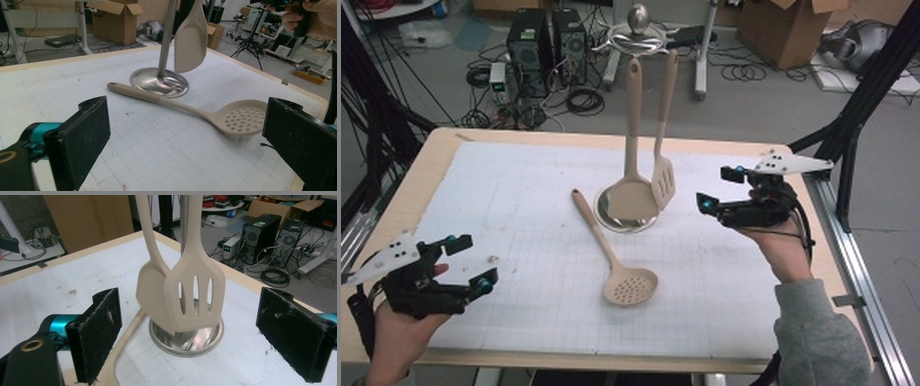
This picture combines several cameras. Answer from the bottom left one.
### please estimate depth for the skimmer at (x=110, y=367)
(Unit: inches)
Looks like 11.4 in.

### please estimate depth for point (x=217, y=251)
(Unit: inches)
Looks like 75.1 in.

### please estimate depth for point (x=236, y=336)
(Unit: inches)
Looks like 13.1 in.

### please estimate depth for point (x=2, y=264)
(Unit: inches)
Looks like 68.5 in.

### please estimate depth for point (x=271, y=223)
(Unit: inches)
Looks like 58.6 in.

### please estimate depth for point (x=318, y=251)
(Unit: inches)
Looks like 68.2 in.

